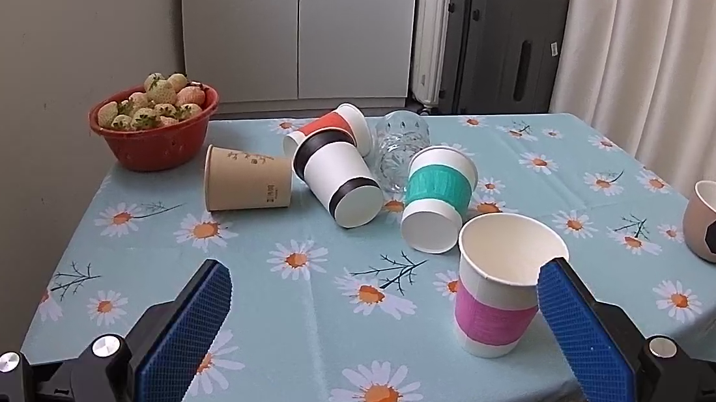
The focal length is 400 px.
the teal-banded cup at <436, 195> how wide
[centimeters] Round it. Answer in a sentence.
In reality, the teal-banded cup at <436, 195> is 6 centimeters wide.
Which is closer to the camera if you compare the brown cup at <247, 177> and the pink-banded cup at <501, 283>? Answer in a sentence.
Depth-wise, of the brown cup at <247, 177> and the pink-banded cup at <501, 283>, the nearer is the pink-banded cup.
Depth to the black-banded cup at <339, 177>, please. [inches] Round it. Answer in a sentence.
The range from the camera to the black-banded cup at <339, 177> is 15 inches.
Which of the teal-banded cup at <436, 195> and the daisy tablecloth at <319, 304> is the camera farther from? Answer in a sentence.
In this photo, of the teal-banded cup at <436, 195> and the daisy tablecloth at <319, 304>, the more distant one is the teal-banded cup.
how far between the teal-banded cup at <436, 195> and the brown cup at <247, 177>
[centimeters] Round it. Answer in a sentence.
The brown cup at <247, 177> lies at a distance from the teal-banded cup at <436, 195> of about 18 centimeters.
